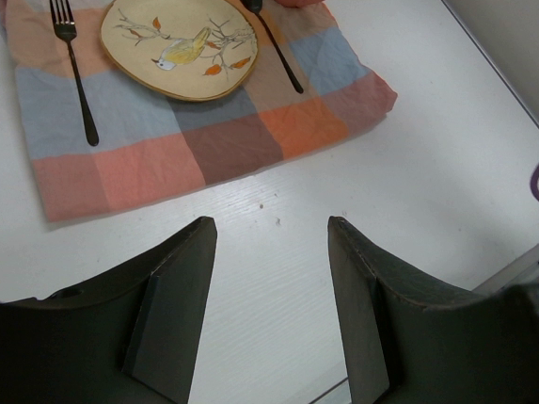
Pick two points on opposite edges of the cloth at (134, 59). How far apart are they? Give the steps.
True span ≈ 44.4 cm
Edge pixels: (17, 90), (326, 9)
Apparent span = √((326 - 17)² + (90 - 9)²) = 319 px
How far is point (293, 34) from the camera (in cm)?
56.0
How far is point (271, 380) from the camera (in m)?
0.363
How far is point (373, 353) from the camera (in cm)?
7.6
